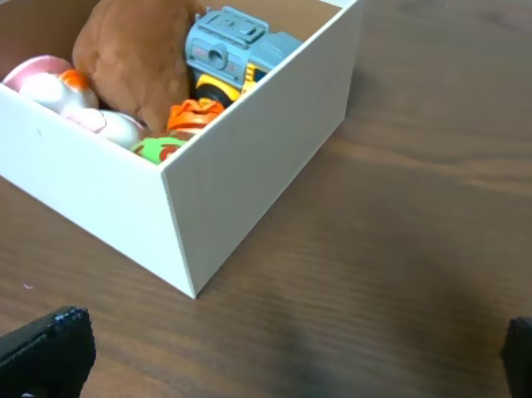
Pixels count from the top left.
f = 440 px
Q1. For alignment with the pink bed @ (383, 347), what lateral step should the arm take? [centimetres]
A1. Not found.

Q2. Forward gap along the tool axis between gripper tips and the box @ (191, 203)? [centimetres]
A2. 10.0

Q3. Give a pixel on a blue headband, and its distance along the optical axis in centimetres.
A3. Not in view.

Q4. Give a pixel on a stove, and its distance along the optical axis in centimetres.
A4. Not in view.

